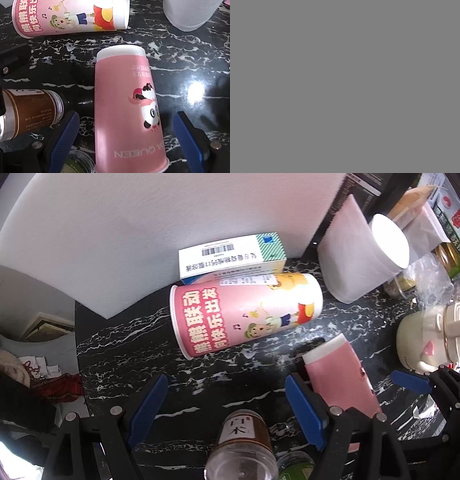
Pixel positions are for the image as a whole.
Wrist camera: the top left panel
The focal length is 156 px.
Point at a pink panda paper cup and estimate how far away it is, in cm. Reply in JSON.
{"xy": [127, 114], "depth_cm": 14.5}
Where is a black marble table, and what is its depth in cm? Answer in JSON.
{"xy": [190, 52], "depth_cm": 21.1}
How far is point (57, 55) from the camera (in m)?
0.248
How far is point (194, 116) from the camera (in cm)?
20.2
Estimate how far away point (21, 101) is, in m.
0.150
